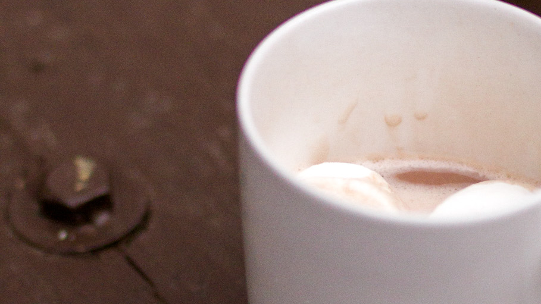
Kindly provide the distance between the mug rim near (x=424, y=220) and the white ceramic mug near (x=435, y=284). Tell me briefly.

Straight-line distance, the mug rim near (x=424, y=220) to the white ceramic mug near (x=435, y=284): 0.7 inches.

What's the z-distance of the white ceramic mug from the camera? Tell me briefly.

The z-distance from the camera to the white ceramic mug is 17.0 inches.

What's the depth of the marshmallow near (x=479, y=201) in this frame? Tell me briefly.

The depth of the marshmallow near (x=479, y=201) is 18.2 inches.

